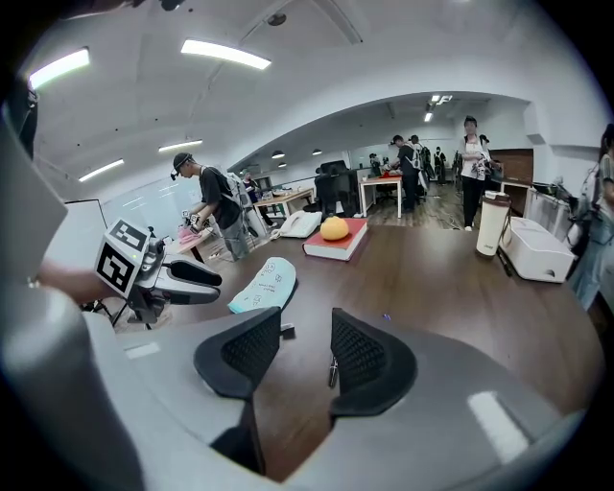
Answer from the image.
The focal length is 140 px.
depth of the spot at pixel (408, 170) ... 240.9 cm
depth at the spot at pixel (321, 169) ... 167.8 cm
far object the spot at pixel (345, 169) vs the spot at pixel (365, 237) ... the spot at pixel (345, 169)
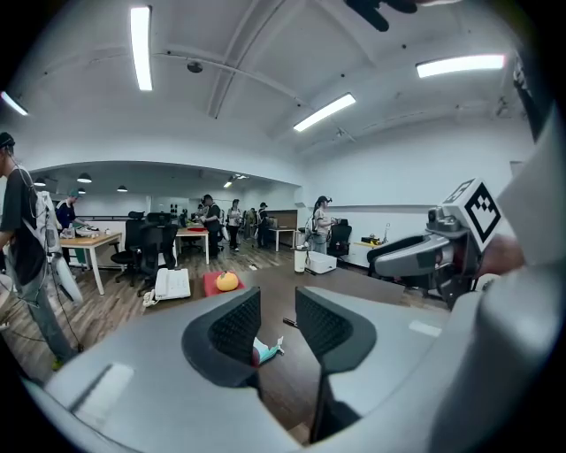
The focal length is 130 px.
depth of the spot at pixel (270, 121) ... 282.2 cm
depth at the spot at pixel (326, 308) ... 6.5 cm
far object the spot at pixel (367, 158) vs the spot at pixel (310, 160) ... the spot at pixel (310, 160)
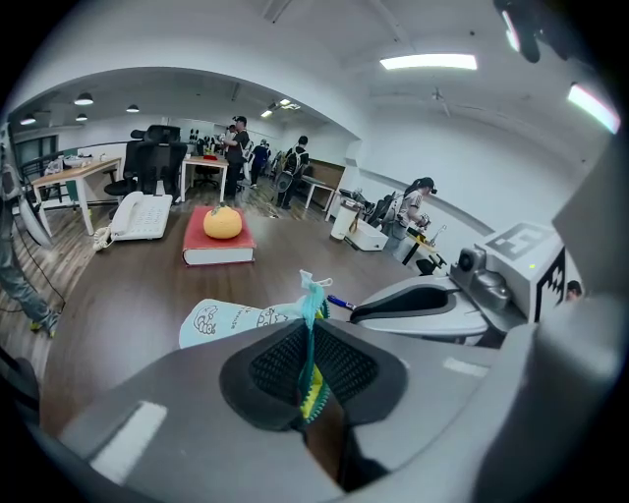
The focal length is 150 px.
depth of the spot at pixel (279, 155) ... 480.1 cm
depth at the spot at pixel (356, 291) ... 41.9 cm
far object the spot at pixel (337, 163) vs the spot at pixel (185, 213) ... the spot at pixel (337, 163)
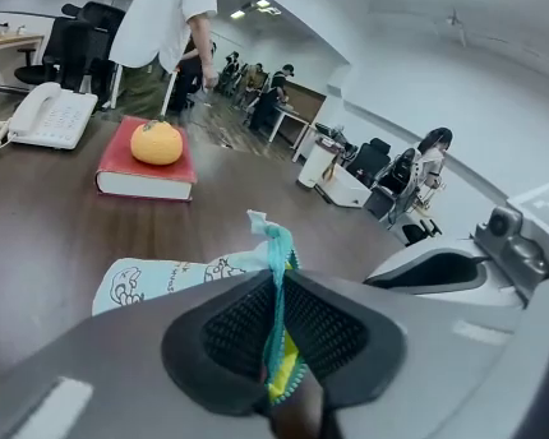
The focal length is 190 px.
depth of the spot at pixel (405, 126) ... 227.5 cm
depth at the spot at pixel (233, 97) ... 461.1 cm
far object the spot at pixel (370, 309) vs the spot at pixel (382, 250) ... the spot at pixel (382, 250)
